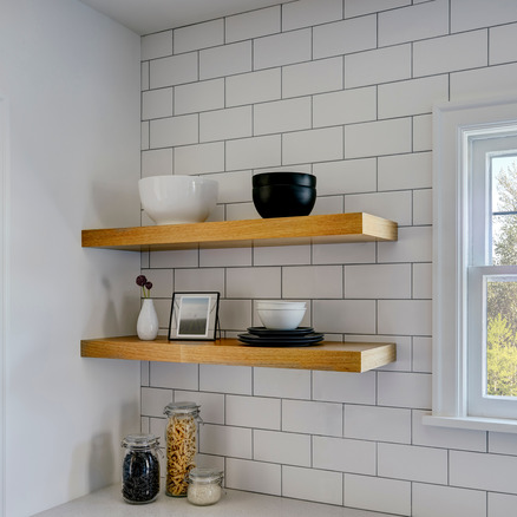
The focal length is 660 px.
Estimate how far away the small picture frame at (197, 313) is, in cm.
218.6
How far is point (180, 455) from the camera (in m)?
2.141
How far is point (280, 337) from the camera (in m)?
1.912
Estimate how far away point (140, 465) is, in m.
2.082
